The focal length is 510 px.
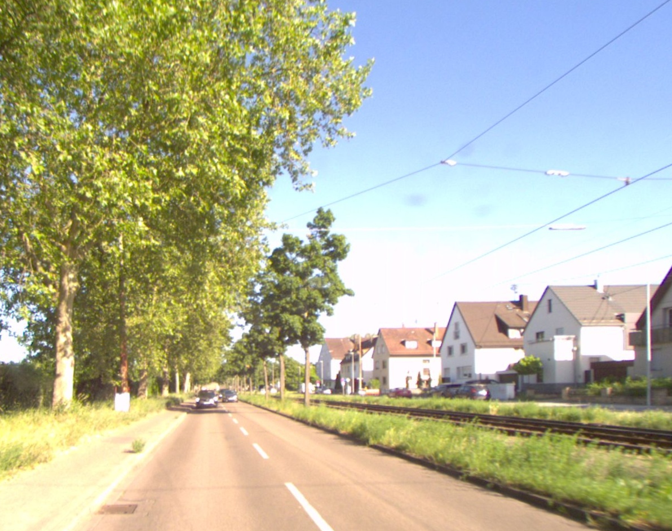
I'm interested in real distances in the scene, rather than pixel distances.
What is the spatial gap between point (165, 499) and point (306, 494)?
246cm

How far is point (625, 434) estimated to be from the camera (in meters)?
18.5

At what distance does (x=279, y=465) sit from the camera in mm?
11295

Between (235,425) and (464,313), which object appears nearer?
(235,425)

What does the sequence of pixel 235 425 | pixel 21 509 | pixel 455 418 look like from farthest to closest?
1. pixel 455 418
2. pixel 235 425
3. pixel 21 509

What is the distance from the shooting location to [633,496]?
6922 millimetres

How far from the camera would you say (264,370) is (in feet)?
192

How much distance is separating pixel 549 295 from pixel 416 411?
23734 millimetres

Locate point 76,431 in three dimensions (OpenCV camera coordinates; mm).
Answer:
(-7393, 4524, 12913)

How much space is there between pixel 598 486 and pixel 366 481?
3.62 m

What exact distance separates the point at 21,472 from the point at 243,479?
4.27 metres

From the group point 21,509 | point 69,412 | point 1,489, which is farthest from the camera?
point 69,412

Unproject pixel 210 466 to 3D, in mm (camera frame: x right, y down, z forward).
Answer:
(-2923, 4590, 11127)

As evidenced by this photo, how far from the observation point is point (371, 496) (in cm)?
807

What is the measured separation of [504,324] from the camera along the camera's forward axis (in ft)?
221

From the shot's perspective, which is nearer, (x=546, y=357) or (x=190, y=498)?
(x=190, y=498)

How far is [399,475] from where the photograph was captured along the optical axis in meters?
10.2

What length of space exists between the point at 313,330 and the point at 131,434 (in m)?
13.2

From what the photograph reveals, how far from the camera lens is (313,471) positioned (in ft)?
34.8

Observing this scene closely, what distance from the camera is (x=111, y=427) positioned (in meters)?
15.7

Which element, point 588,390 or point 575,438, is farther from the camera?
point 588,390

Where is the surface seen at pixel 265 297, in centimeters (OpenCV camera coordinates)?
(-477, 196, 3394)

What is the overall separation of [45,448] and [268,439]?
9210mm
